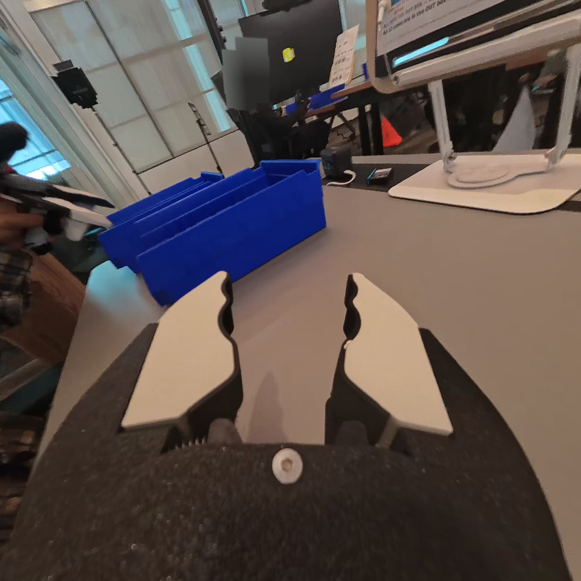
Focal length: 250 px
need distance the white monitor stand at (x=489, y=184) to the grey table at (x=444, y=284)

Approximately 0.212 m.

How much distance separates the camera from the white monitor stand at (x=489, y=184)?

Approximately 0.347 m.

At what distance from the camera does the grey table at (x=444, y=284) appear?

Approximately 0.246 m.

